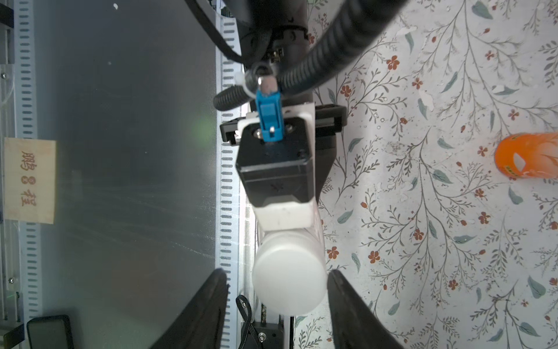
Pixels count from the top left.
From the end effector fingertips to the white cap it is 6 millimetres.
